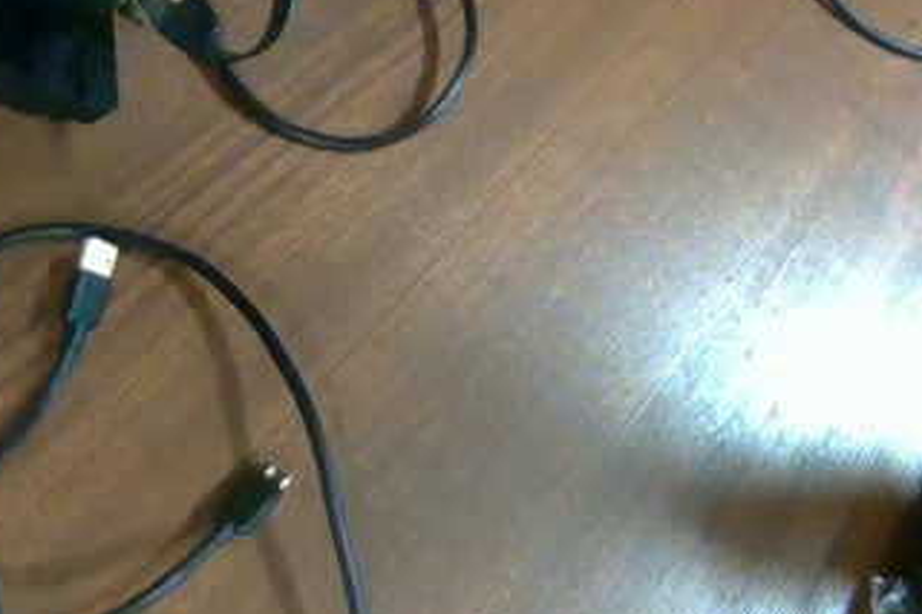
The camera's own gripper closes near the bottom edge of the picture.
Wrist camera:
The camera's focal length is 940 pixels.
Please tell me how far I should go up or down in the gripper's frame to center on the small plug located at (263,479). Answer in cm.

down by 14

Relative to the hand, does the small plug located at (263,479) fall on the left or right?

left

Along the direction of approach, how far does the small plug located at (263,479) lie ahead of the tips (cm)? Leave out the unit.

20

